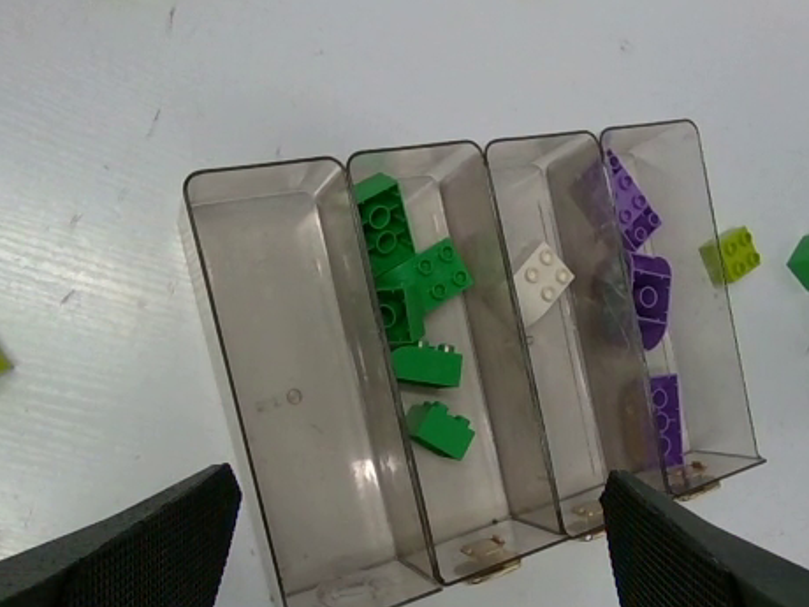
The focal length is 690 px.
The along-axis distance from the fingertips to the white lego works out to 10 inches.
